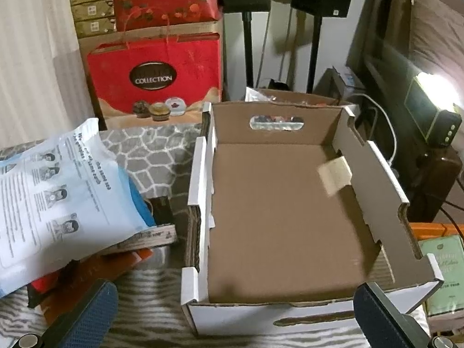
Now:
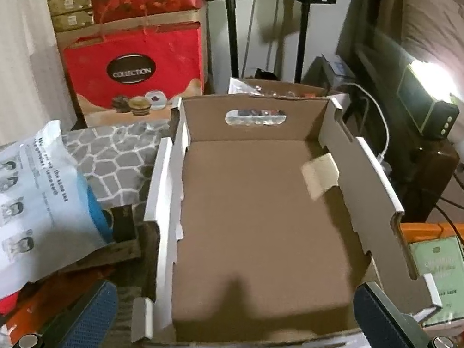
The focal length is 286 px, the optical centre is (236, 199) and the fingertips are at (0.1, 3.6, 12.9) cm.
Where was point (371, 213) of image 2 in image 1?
[381, 208]
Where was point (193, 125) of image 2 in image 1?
[220, 129]
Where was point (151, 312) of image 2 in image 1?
[197, 280]
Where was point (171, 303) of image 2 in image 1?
[207, 279]
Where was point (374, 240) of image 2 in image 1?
[384, 231]
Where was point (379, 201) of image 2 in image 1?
[388, 198]
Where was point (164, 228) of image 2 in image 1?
[203, 214]
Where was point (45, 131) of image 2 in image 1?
[84, 127]
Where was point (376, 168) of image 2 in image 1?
[386, 169]
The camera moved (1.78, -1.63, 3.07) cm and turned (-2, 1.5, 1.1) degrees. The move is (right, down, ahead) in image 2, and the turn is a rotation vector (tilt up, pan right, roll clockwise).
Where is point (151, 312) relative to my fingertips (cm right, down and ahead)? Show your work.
Match in image 1: (197, 280)
Lens distortion: too large to triangulate
Estimated depth ≈ 13.8 cm
Right of the camera ≈ -4.5 cm
Down from the camera ≈ 6.0 cm
Offset = (right, down, depth) − fingertips = (-4.5, 6.0, 13.8) − (0.1, 3.6, 12.9) = (-4.6, 2.4, 0.9) cm
Between the fingers? no
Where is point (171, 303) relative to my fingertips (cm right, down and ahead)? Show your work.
Match in image 1: (207, 279)
Lens distortion: too large to triangulate
Estimated depth ≈ 18.3 cm
Right of the camera ≈ -4.5 cm
Down from the camera ≈ 7.1 cm
Offset = (right, down, depth) − fingertips = (-4.5, 7.1, 18.3) − (0.1, 3.6, 12.9) = (-4.6, 3.5, 5.4) cm
Between the fingers? no
